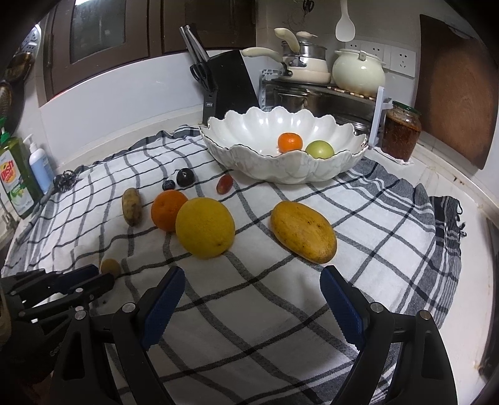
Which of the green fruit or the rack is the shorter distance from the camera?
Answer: Closer: the green fruit
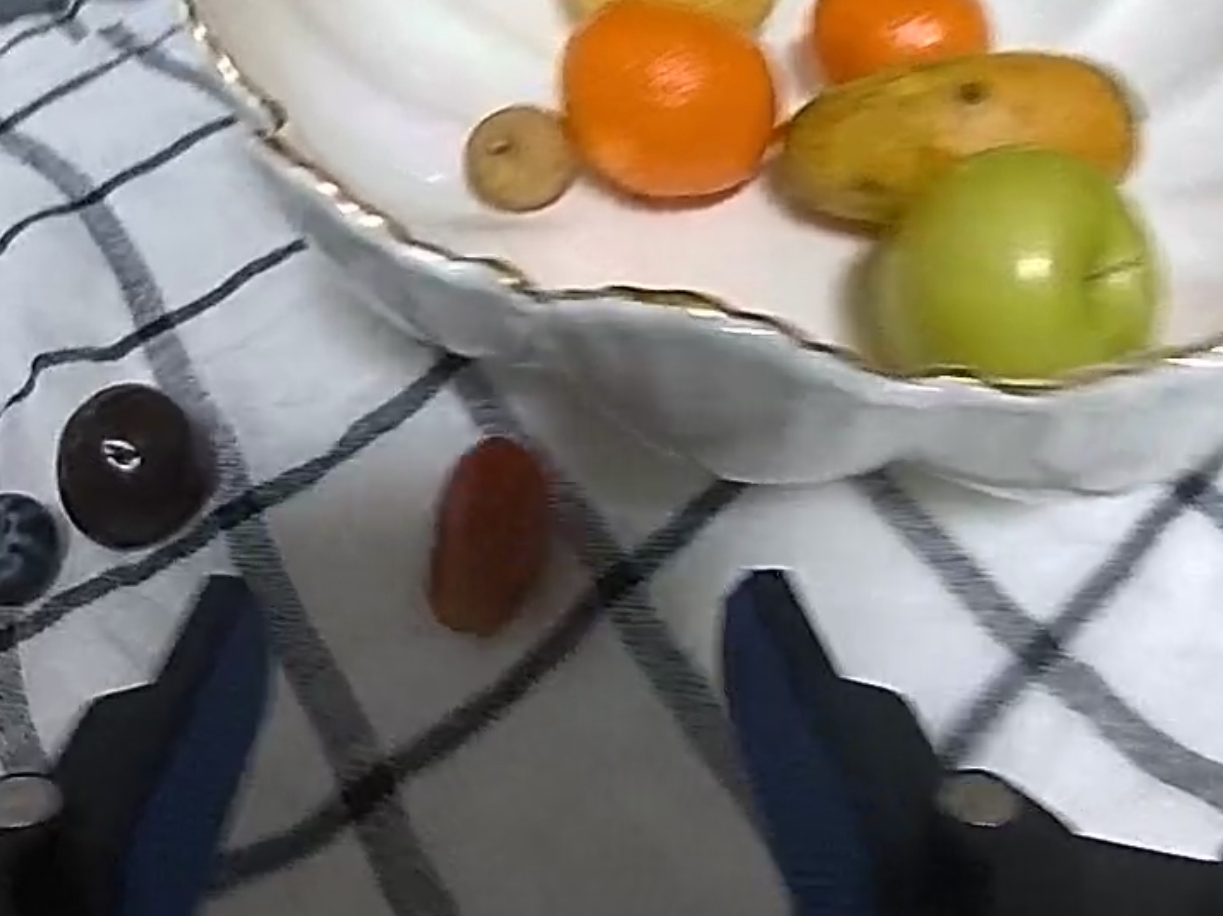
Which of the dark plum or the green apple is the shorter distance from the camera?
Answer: Closer: the green apple
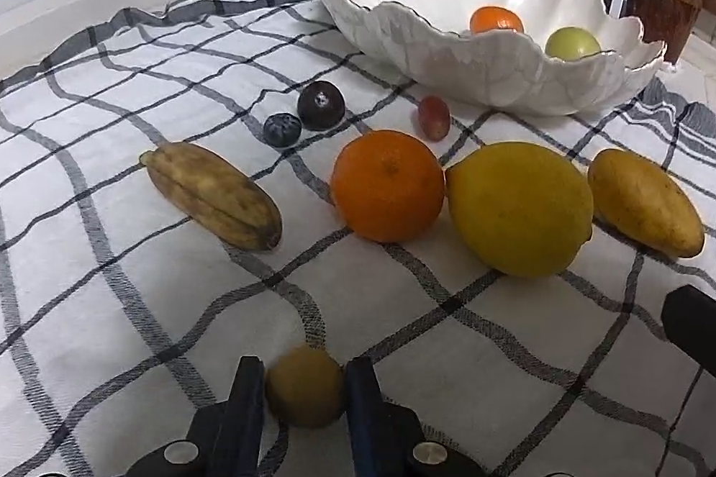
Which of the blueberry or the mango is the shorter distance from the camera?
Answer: Closer: the mango
